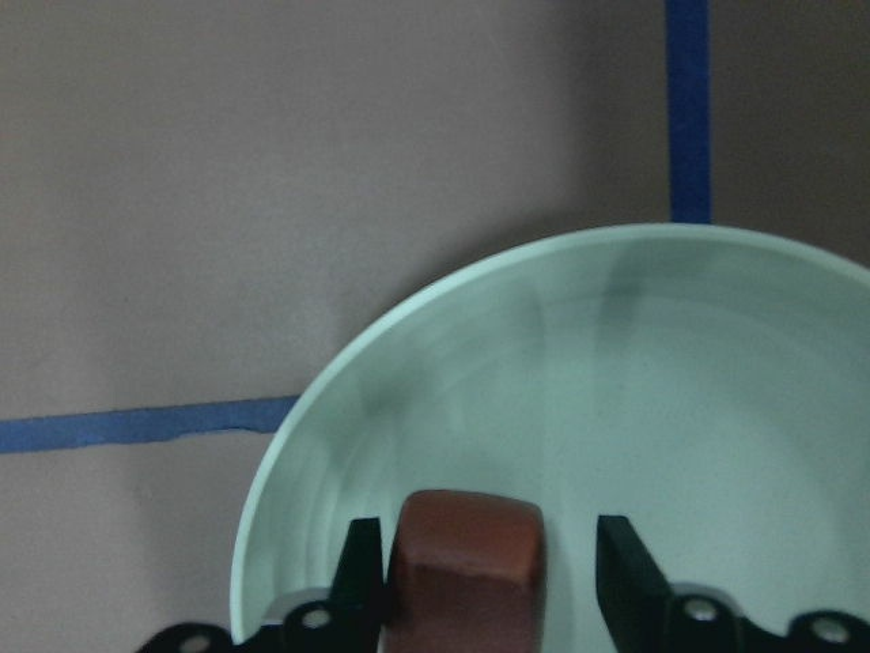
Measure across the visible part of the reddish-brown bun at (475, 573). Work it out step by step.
Physical size ≈ 3.3 cm
Opposite edges: (389, 570), (545, 576)
Size in pixels = sqrt((545 - 389)^2 + (576 - 570)^2) = 156 px
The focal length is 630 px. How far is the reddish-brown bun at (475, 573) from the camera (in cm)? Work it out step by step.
Depth = focal length * physical size / size in pixels = 630 * 3.3 / 156 = 13.3 cm
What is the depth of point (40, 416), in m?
0.177
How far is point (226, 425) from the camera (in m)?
0.175
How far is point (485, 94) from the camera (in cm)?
15.3
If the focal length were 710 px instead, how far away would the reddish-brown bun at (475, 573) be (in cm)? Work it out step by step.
Depth = focal length * physical size / size in pixels = 710 * 3.3 / 156 = 15.0 cm
